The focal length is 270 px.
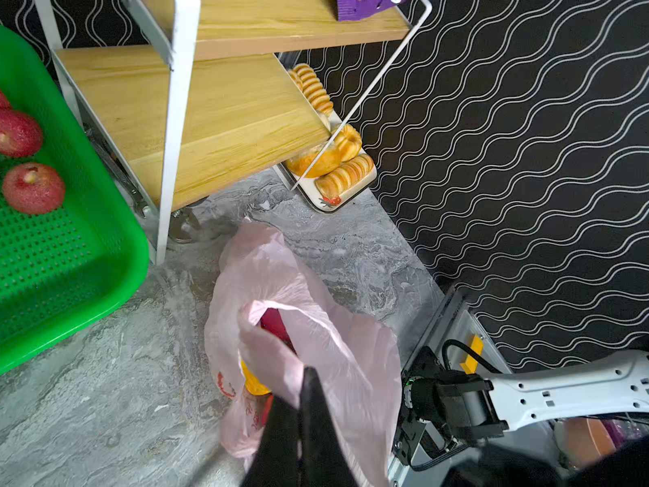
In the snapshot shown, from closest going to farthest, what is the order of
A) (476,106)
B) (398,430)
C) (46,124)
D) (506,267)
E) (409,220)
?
1. (46,124)
2. (398,430)
3. (476,106)
4. (506,267)
5. (409,220)

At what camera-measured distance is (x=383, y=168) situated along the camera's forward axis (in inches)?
28.29

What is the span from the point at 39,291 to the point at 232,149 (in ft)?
0.908

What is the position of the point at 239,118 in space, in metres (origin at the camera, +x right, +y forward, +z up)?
(-0.115, 0.347, 0.157)

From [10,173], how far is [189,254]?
21.7 centimetres

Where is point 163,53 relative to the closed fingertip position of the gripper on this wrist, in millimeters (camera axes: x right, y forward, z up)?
(-70, 27, 133)

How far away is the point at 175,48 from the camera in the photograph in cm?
11.7

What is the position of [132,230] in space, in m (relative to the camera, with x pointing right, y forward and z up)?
(-0.218, 0.291, 0.014)

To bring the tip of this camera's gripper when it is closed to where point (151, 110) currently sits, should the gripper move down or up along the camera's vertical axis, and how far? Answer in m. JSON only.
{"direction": "up", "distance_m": 0.185}

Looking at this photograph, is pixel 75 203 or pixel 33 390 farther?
pixel 75 203

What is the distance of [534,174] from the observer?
52.5 centimetres

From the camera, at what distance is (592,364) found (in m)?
0.402

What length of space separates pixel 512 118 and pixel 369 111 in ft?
0.976

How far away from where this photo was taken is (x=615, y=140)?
0.444 m

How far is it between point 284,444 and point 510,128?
0.617 m

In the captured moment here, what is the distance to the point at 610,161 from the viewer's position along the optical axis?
45.8 cm

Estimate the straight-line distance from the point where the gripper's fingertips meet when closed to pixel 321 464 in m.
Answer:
0.038

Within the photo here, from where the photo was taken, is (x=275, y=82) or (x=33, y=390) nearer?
(x=33, y=390)

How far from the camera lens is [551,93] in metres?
0.462

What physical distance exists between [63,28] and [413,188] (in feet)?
2.343

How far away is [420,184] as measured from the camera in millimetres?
672

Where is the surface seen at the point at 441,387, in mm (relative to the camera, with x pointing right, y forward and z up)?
(175, 443, -203)

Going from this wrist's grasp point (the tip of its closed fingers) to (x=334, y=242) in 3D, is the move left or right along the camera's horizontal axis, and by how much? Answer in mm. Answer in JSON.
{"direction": "right", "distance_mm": 27}

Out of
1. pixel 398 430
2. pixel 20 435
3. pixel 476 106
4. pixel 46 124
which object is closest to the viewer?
pixel 20 435

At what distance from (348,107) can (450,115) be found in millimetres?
256

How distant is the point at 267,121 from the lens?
0.373 meters

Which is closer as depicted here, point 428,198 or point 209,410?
point 209,410
